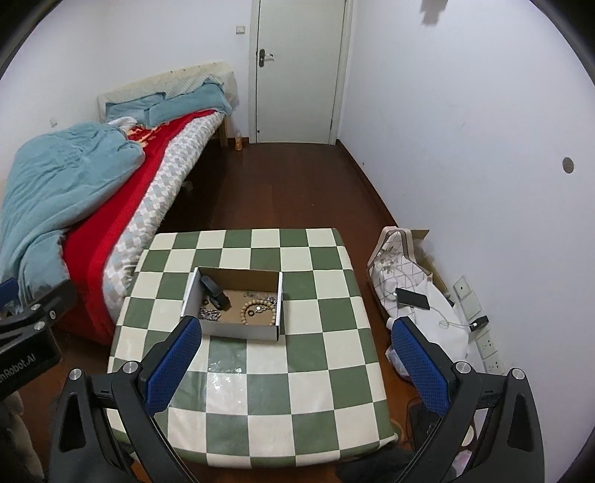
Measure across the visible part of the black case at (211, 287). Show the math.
Actual size ≈ 8.7 cm
Edges: (203, 275), (226, 310)
Size in pixels = √((226 − 203)² + (310 − 275)²) = 42 px
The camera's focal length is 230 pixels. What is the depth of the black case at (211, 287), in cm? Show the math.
Depth = focal length × actual size ÷ size in pixels = 230 × 8.7 ÷ 42 = 47.6 cm
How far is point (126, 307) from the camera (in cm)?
42.7
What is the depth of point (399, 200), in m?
1.243
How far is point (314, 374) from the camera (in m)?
0.382
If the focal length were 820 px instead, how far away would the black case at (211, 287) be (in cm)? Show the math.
Depth = focal length × actual size ÷ size in pixels = 820 × 8.7 ÷ 42 = 169.9 cm
